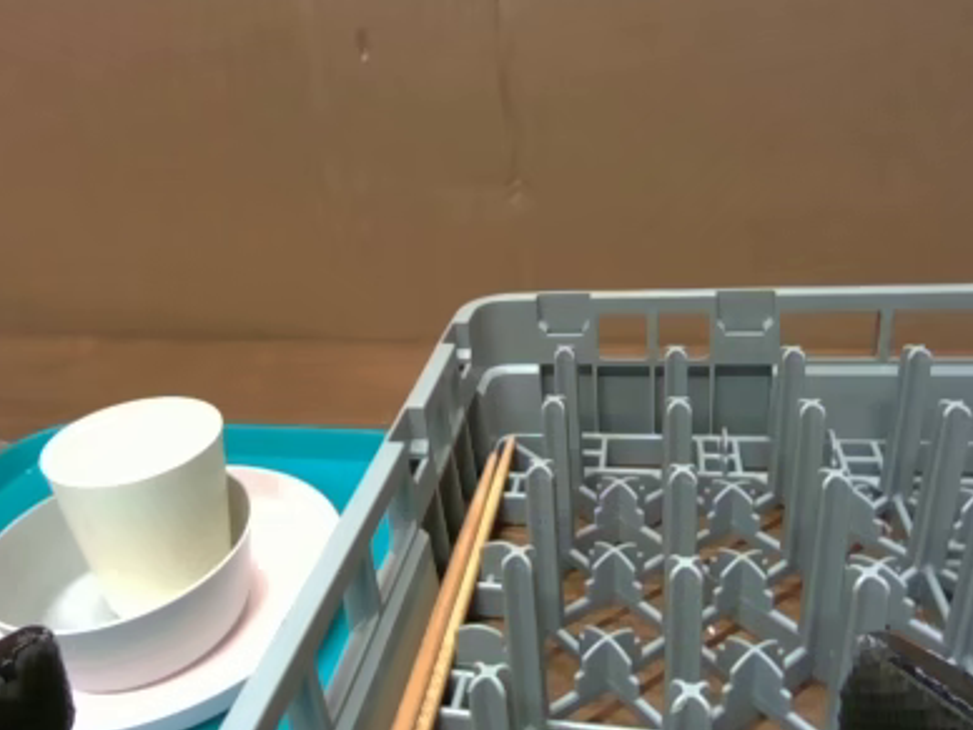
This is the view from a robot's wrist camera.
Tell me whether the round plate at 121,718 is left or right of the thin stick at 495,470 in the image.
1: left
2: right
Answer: 1: left
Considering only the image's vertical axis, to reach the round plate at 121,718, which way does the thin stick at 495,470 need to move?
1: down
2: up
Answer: 1: down
